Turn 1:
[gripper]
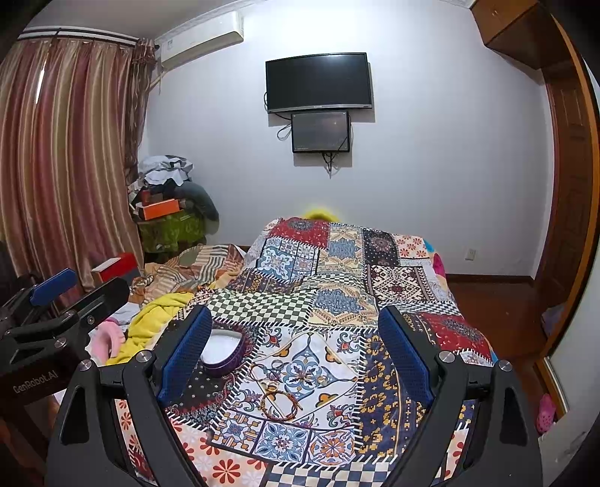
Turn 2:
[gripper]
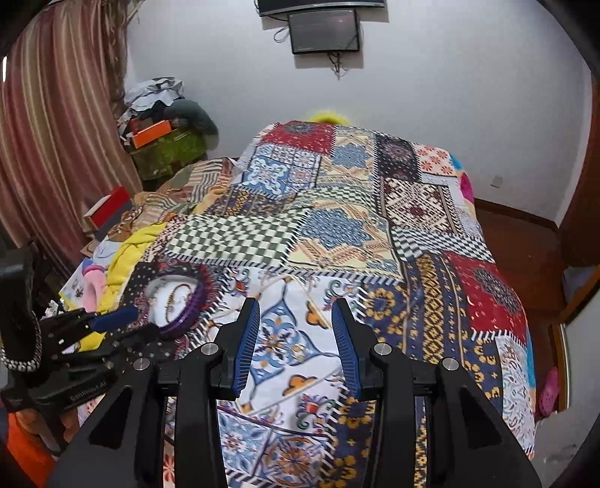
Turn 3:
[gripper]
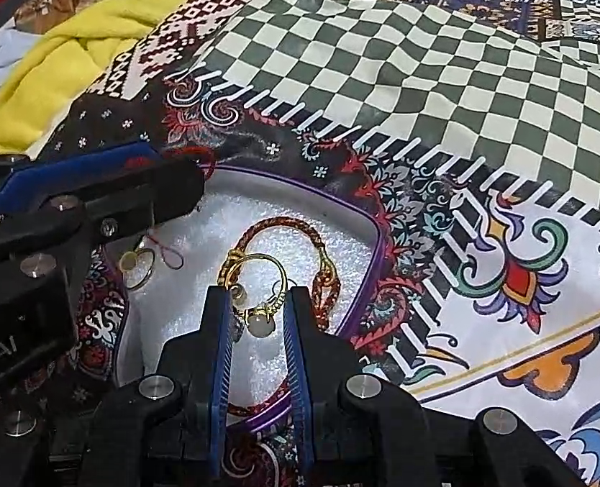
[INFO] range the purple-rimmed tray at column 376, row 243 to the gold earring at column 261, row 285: 4.1 centimeters.
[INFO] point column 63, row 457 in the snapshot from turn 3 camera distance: 6.3 centimeters.
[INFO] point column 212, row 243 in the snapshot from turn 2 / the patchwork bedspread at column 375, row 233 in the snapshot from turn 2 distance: 30.5 centimeters.
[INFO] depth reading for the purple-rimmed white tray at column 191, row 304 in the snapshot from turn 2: 29.0 centimeters.
